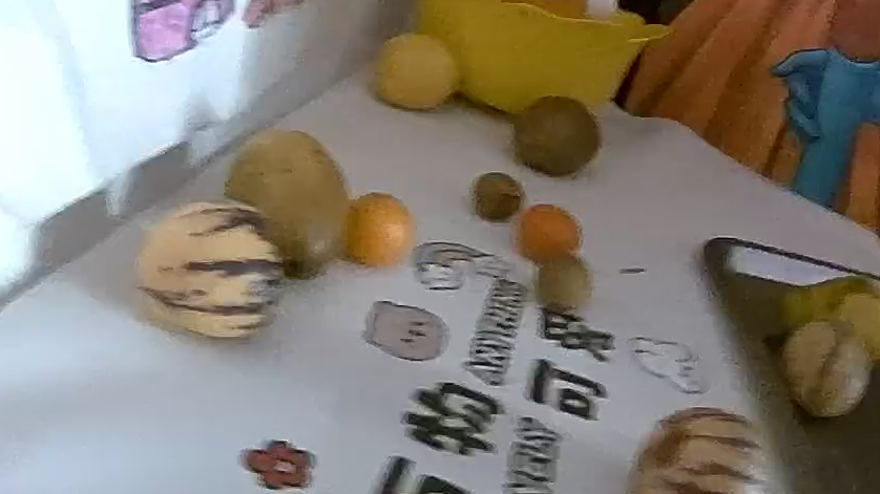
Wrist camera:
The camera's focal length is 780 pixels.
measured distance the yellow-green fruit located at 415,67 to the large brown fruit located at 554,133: 11.0 cm
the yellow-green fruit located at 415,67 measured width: 6.1 cm
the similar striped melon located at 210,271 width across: 5.1 cm
